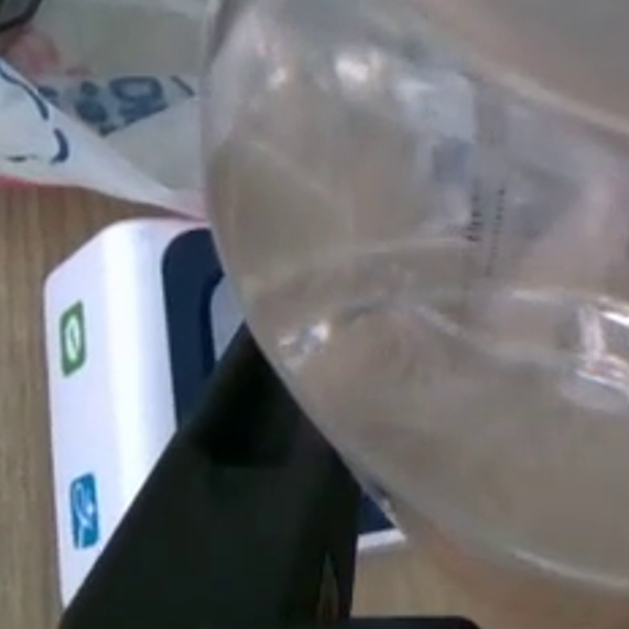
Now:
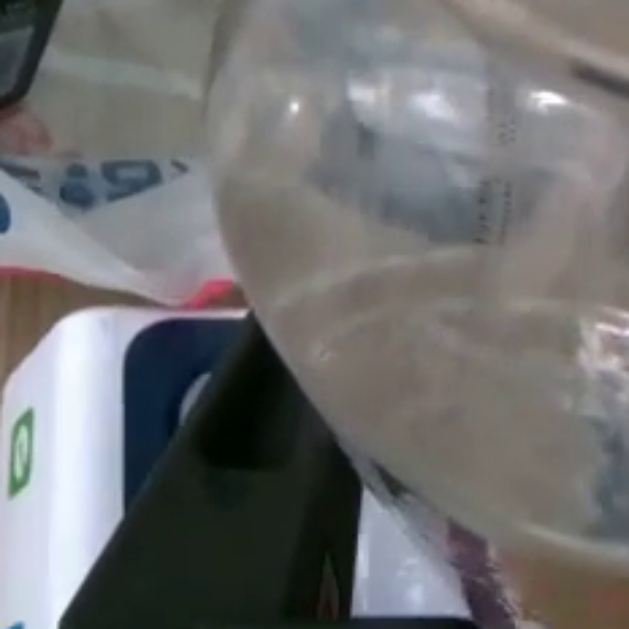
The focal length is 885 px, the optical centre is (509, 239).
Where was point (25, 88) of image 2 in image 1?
[34, 9]
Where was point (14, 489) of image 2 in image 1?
[69, 369]
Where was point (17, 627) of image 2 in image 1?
[87, 477]
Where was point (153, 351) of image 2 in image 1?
[185, 256]
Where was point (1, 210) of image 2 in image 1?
[60, 143]
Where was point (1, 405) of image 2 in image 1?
[44, 298]
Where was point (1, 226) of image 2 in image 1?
[60, 156]
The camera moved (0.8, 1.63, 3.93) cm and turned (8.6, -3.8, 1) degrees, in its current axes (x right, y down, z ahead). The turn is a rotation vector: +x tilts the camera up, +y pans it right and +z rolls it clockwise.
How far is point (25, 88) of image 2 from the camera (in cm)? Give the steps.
Match in image 1: (34, 9)
Lens distortion: small
Without the rotation = (34, 9) rotated by (-8.6, 3.8, -1) degrees = (116, 159)
Disparity in x = 116 - 25 = 91 px
Pixels from centre = 116 - 509 = -393 px
Depth = (focal length * move right - pixels from centre * move ahead) / disparity = (885 * 0.8 - (-393) * 3.93) / 91 = (708 - (-1544.49)) / 91 = 2252.49 / 91 = 24.8 cm
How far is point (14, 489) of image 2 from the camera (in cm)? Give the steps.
Match in image 1: (69, 369)
Lens distortion: small
Without the rotation = (69, 369) rotated by (-8.6, 3.8, -1) degrees = (130, 510)
Disparity in x = 130 - 14 = 116 px
Pixels from centre = 130 - 509 = -379 px
Depth = (focal length * move right - pixels from centre * move ahead) / disparity = (885 * 0.8 - (-379) * 3.93) / 116 = (708 - (-1489.47)) / 116 = 2197.47 / 116 = 18.9 cm
